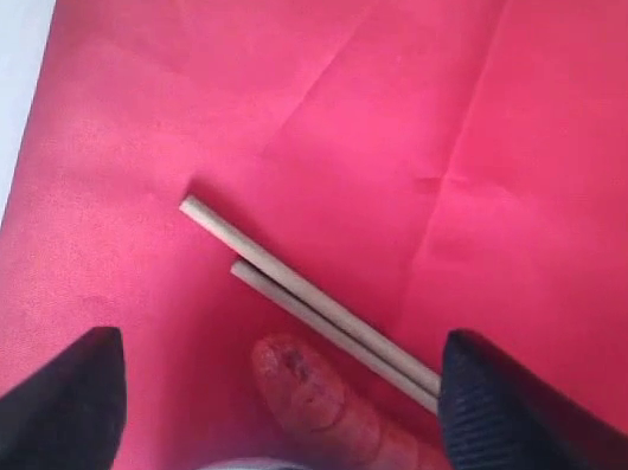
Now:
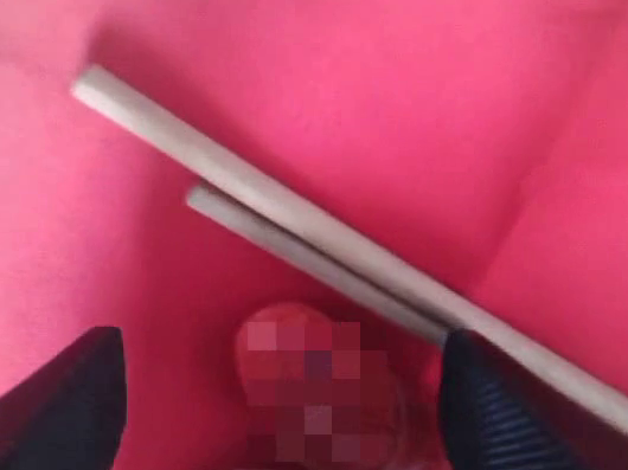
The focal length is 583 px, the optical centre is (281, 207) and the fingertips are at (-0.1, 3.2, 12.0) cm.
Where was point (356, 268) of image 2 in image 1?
[323, 314]
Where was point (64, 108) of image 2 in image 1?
[174, 216]
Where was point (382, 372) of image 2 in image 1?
[338, 373]
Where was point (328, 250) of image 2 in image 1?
[309, 302]
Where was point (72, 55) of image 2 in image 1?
[181, 189]
